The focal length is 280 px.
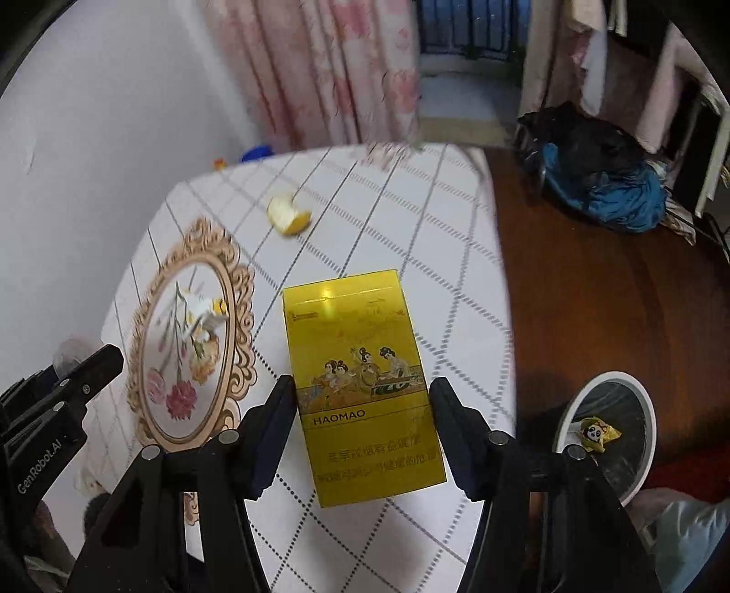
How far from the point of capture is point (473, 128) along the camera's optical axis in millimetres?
1082

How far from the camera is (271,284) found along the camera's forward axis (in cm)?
28.6

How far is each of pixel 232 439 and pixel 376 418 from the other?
5.8cm

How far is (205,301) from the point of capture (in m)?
0.29

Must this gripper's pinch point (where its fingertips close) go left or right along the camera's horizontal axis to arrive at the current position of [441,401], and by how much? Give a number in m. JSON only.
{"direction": "right", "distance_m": 0.029}

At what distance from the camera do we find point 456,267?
261 millimetres

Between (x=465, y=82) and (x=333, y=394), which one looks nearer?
(x=333, y=394)

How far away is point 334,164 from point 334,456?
0.37 meters

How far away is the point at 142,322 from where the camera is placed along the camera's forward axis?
0.30 meters

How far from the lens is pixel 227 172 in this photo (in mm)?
414

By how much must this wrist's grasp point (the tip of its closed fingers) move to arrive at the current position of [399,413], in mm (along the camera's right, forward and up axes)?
(14, -21, -6)

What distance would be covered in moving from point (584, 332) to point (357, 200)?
0.72 m

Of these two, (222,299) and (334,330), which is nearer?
(334,330)

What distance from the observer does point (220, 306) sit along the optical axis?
0.29 m

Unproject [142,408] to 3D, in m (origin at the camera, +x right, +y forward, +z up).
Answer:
(-0.266, 0.247, -0.119)

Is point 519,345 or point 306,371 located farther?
point 519,345

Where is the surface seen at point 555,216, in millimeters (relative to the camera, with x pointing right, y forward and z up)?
(685, 787, 331)

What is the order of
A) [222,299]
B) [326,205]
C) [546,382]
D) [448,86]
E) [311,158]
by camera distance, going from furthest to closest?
[448,86]
[546,382]
[311,158]
[326,205]
[222,299]

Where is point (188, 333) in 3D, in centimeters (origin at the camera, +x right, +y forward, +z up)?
(-20.1, 27.9, -2.8)

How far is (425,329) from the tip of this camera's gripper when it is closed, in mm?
124

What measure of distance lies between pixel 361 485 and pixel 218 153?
3.971 ft

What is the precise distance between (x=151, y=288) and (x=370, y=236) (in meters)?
0.32

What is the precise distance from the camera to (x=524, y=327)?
0.66 meters

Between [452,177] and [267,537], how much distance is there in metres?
0.44

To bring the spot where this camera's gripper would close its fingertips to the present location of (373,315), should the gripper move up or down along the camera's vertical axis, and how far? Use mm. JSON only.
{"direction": "up", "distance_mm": 34}

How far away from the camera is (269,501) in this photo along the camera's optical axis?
7.52 inches

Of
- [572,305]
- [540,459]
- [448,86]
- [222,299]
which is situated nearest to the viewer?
[540,459]
